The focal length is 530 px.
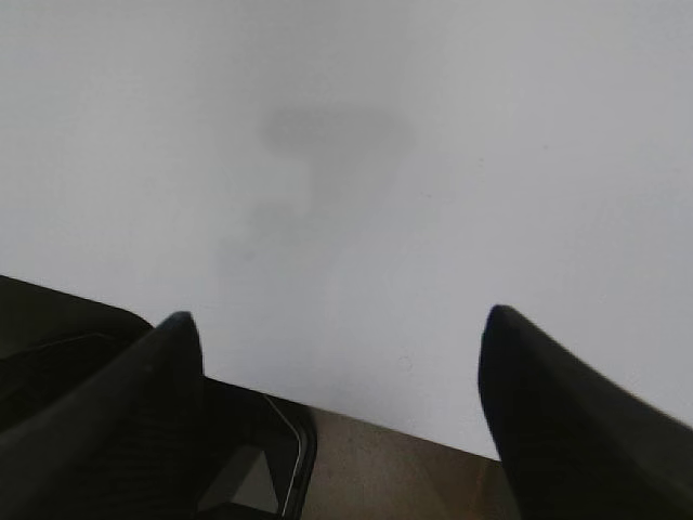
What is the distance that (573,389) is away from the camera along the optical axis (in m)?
0.08

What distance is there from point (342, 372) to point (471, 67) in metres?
0.20

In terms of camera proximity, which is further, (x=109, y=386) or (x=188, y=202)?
(x=188, y=202)

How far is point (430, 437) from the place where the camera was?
0.30 m

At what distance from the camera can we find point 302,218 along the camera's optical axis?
318mm

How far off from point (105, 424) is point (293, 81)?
0.28 meters

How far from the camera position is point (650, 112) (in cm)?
32.8

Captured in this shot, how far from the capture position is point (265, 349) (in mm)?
308

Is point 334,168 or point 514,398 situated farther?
point 334,168

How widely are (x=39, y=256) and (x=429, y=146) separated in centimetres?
24.0

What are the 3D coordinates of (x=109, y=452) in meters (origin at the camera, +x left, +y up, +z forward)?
(0.033, -0.030, 0.075)

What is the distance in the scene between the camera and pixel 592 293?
0.31m

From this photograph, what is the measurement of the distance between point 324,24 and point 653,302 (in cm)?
25.9

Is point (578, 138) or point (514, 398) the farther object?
point (578, 138)

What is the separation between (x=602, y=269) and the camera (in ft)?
1.03

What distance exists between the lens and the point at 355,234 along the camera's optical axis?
0.32 meters

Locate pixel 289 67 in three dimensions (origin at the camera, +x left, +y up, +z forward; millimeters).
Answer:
(37, 107, 330)

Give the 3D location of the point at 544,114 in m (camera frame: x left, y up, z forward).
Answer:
(-0.119, 0.077, 0.327)

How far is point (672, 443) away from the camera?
6.9 cm

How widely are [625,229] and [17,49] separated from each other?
38.5cm

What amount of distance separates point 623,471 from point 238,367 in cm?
26.3
